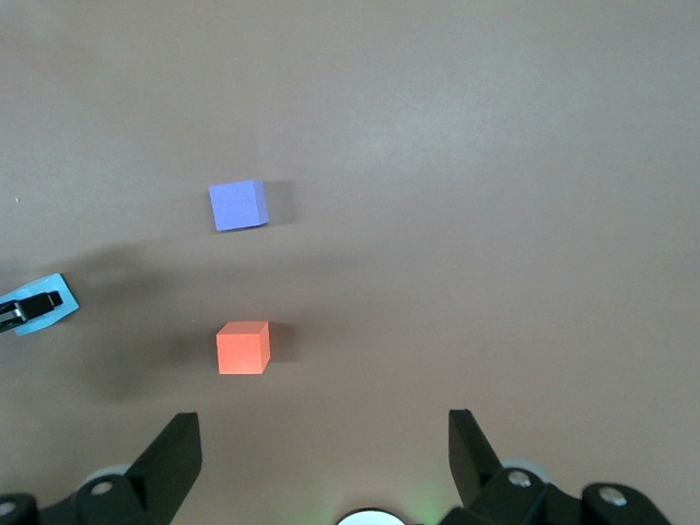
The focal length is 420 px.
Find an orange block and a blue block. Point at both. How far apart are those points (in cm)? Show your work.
Orange block: pixel (242, 339), depth ≈ 59.9 cm
Blue block: pixel (238, 205), depth ≈ 56.6 cm
Difference across the image ≈ 18.6 cm
Depth difference = 59.9 - 56.6 = 3.3 cm
Straight-line distance = √(difference across the image² + depth difference²) = √(18.6² + 3.3²) = 18.9 cm
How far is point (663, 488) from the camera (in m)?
0.696
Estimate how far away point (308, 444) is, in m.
0.695
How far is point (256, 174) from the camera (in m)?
0.612
